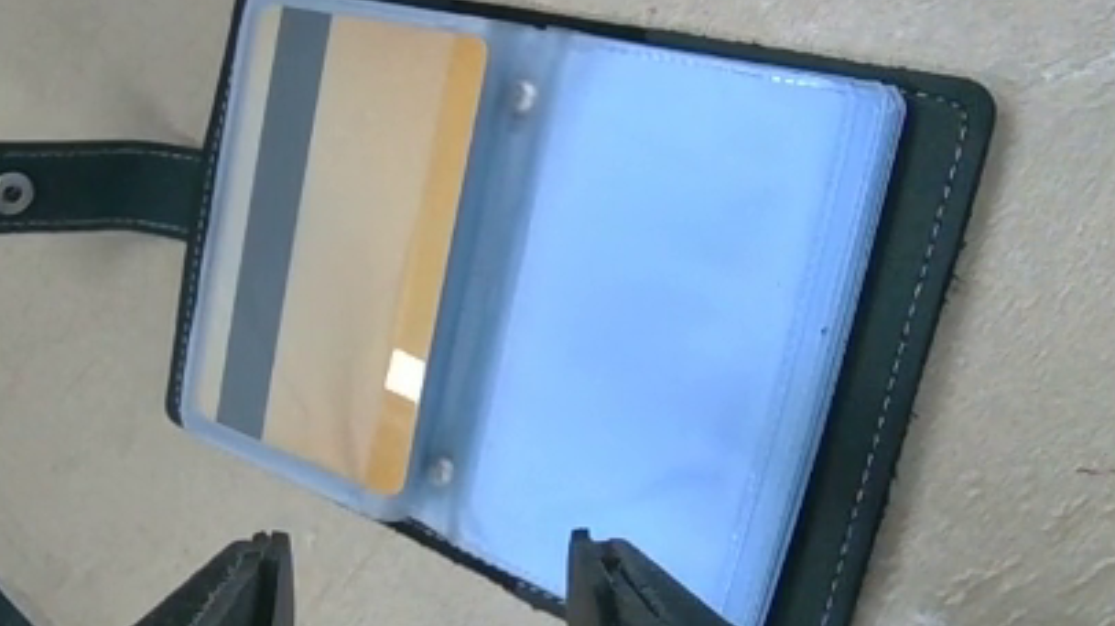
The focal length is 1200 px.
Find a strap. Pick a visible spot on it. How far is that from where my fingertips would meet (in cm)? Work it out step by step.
Where the fingertips would meet: at (432, 514), depth ≈ 14.8 cm
Strap: at (34, 188), depth ≈ 25.8 cm
Forward = object depth - fingertip depth = 25.8 - 14.8 = 11.0 cm
Right of the fingertips ≈ -8.8 cm
Down from the fingertips ≈ -5.1 cm
Total distance = √(forward² + right² + down²) = √(11.0² + (-8.8)² + (-5.1)²) = 15.0 cm
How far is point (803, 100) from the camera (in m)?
0.183
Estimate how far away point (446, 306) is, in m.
0.221
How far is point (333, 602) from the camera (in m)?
0.254
